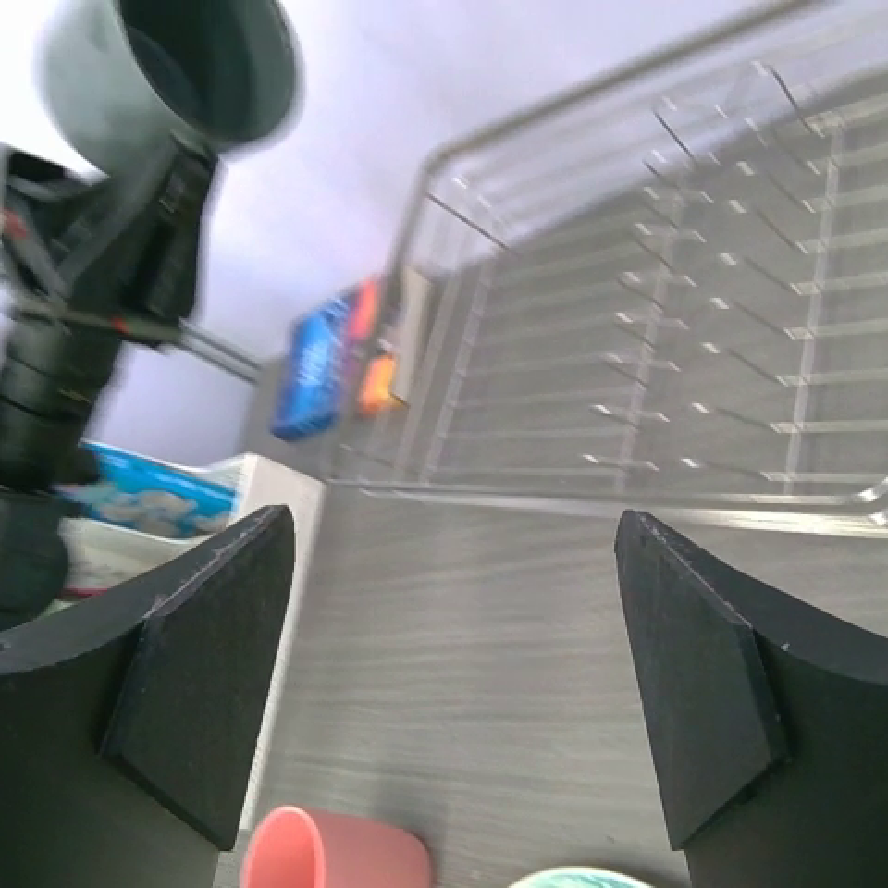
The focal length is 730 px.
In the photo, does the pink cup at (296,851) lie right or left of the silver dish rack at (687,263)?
Left.
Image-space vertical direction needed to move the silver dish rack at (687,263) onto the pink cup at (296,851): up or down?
Down.
